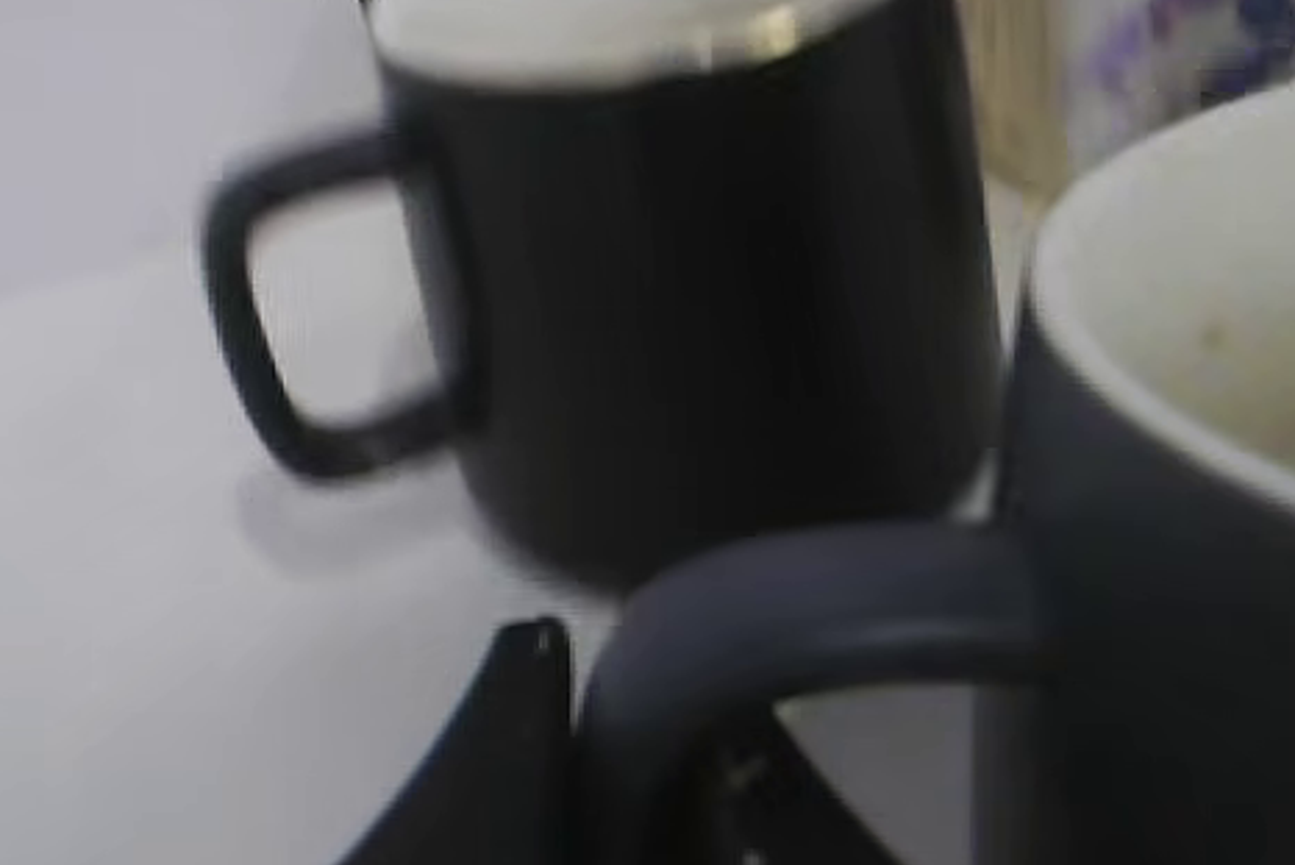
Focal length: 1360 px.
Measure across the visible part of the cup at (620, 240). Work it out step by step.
True size ≈ 10.8 cm
Endpoints: (214, 309), (979, 181)
Size in pixels = √((979 − 214)² + (309 − 181)²) = 776 px
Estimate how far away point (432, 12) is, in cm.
20.3
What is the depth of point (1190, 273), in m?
0.121
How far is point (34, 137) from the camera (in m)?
0.325
